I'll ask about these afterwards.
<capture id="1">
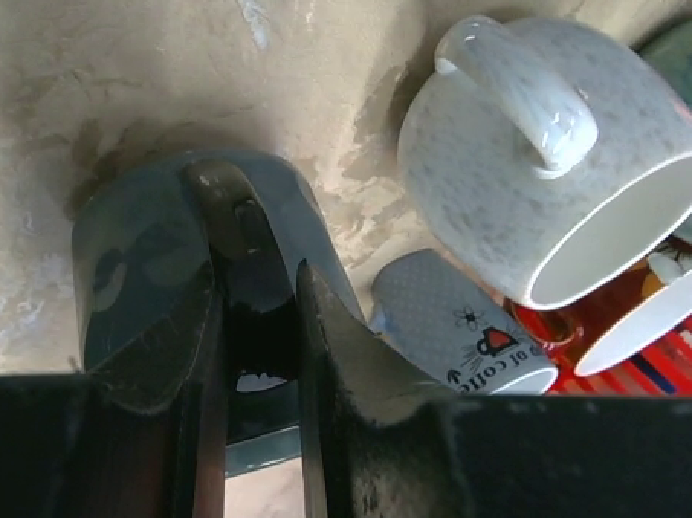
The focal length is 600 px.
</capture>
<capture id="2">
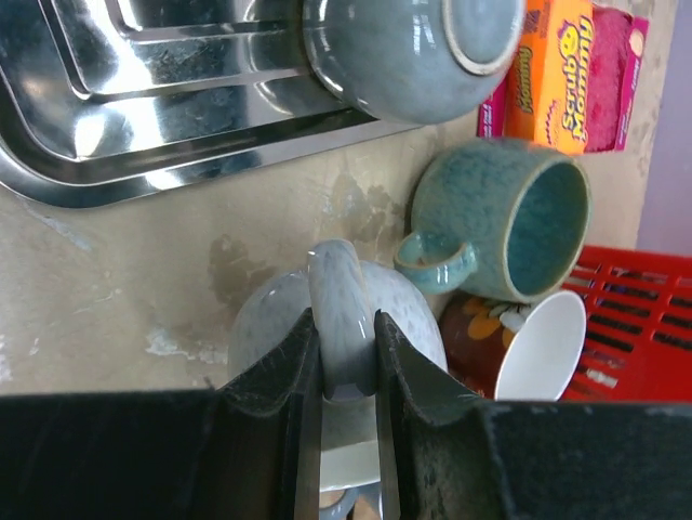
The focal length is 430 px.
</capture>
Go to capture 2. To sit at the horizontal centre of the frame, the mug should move left.
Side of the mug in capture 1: right.
